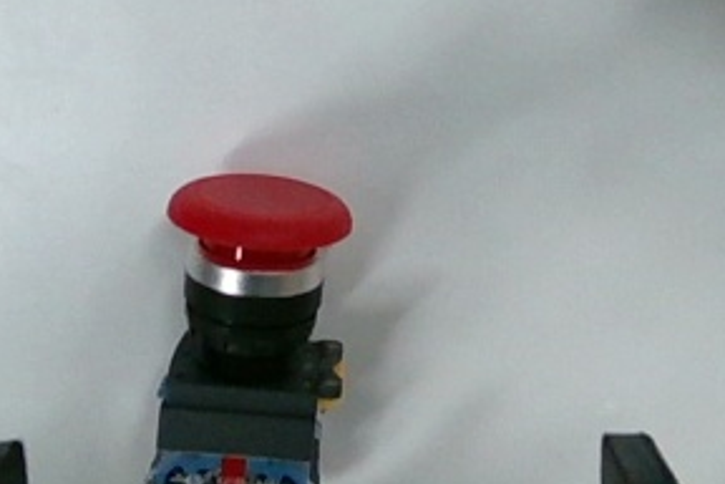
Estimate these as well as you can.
(1) Length of the red cap (longest side) (inches)? Number only.
Solution: 1.5
(2) Camera-to-red cap range (inches)? Number only.
Solution: 7.9
